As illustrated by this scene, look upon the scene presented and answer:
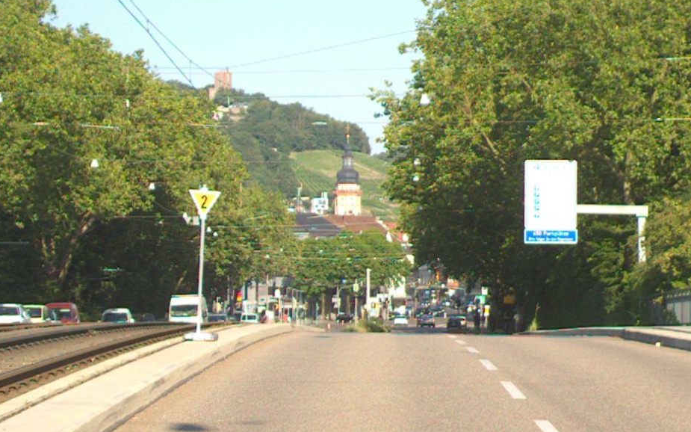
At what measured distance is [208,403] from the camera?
831 inches

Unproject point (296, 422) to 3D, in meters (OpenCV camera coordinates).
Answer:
(-0.37, 1.55, 19.36)

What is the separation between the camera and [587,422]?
19680mm

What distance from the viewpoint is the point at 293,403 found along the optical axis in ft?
69.9

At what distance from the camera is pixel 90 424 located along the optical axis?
1691 cm

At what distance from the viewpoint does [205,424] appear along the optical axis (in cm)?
1906

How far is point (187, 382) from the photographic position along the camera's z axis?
77.7ft

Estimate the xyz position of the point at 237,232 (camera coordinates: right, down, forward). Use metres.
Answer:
(-1.39, 0.21, 33.07)

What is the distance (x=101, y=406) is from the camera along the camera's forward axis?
18360mm

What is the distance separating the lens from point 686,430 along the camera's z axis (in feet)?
62.7

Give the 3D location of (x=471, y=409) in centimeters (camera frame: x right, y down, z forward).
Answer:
(103, 158, 2092)

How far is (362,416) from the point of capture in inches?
789
